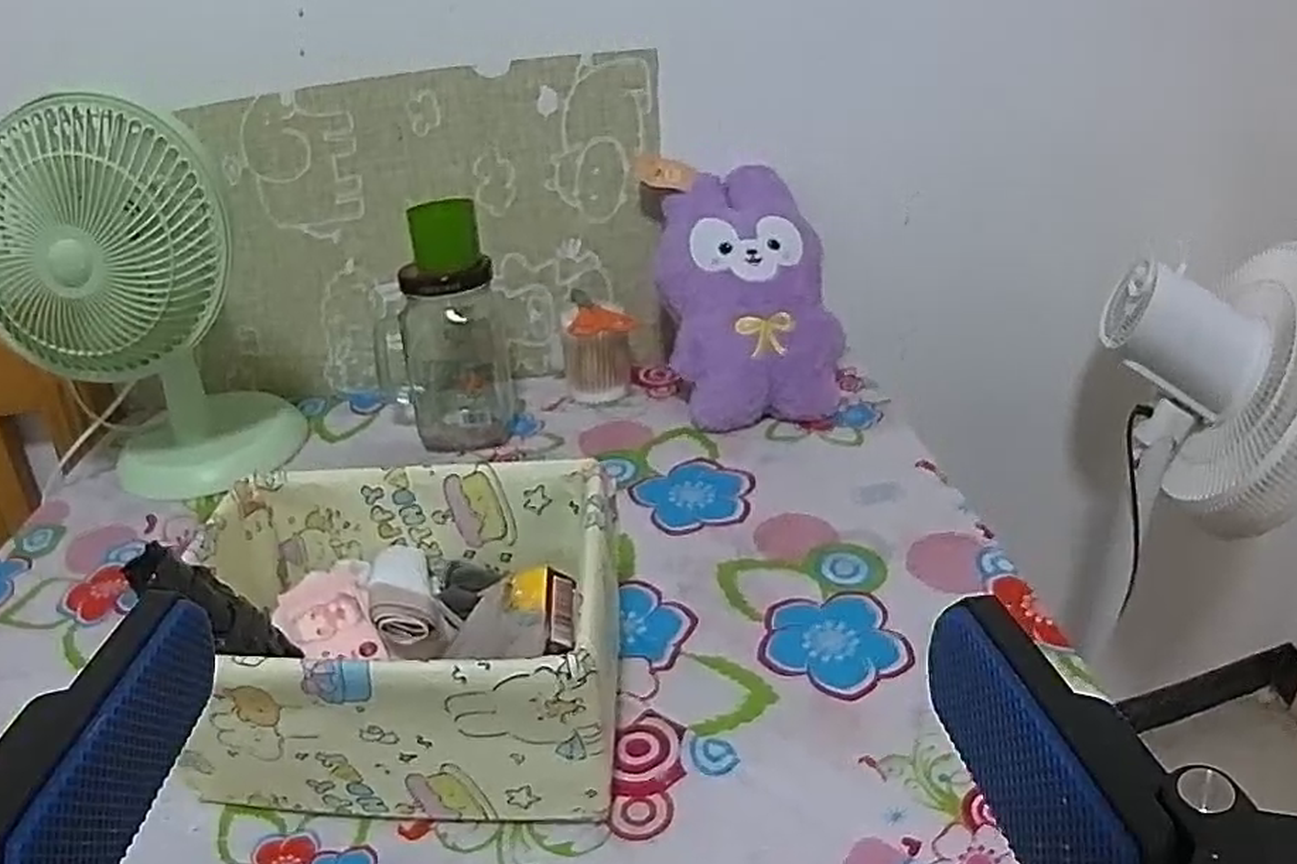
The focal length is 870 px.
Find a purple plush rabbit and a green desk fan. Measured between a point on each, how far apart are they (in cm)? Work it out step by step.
Purple plush rabbit: at (736, 262), depth ≈ 66.7 cm
Green desk fan: at (92, 224), depth ≈ 51.2 cm
Gap across the image ≈ 44.6 cm
Depth gap = 66.7 - 51.2 = 15.5 cm
Distance = √(gap across the image² + depth gap²) = √(44.6² + 15.5²) = 47.2 cm
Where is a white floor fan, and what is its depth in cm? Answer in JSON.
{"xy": [1263, 371], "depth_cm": 59.4}
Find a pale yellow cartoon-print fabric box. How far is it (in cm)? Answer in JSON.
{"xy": [446, 741], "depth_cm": 31.3}
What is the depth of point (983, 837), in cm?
28.9
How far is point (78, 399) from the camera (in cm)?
75.1
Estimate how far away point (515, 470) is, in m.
0.435
